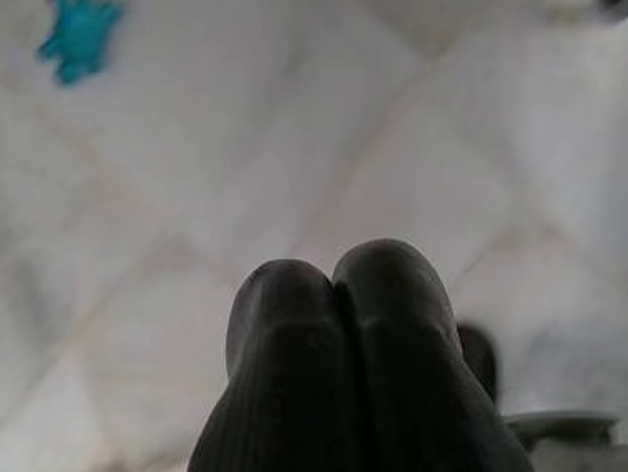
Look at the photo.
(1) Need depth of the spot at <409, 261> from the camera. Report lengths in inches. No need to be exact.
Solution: In this image, the depth of the spot at <409, 261> is roughly 4 inches.
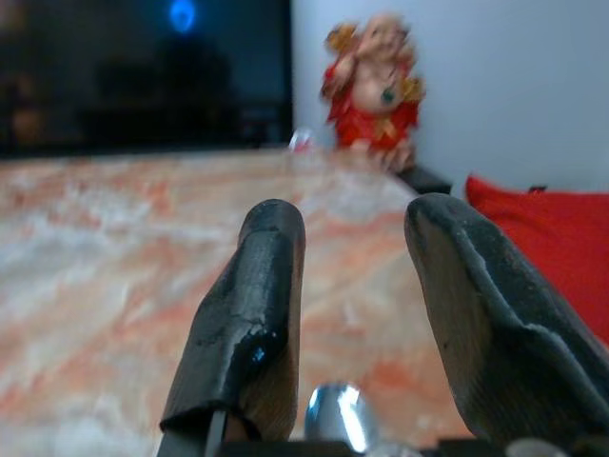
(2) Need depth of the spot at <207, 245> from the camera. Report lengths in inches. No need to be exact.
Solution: In this image, the depth of the spot at <207, 245> is roughly 17 inches.
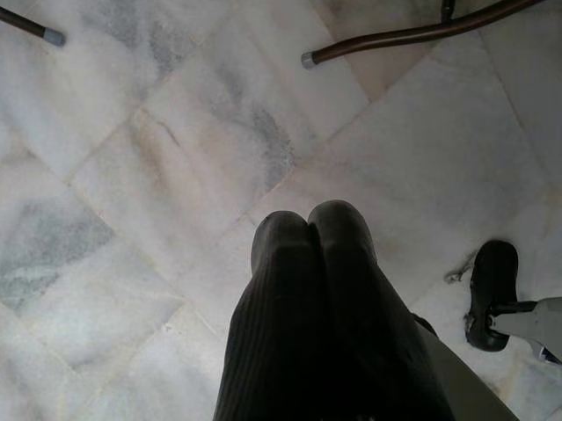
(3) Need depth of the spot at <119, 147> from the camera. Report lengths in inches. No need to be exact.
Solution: In this image, the depth of the spot at <119, 147> is roughly 26 inches.
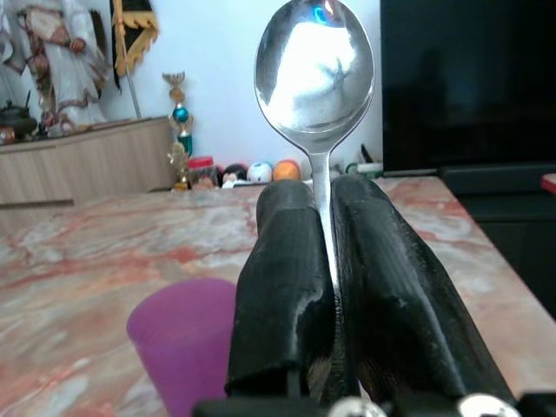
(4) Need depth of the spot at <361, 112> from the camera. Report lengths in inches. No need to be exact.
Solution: In this image, the depth of the spot at <361, 112> is roughly 4 inches.
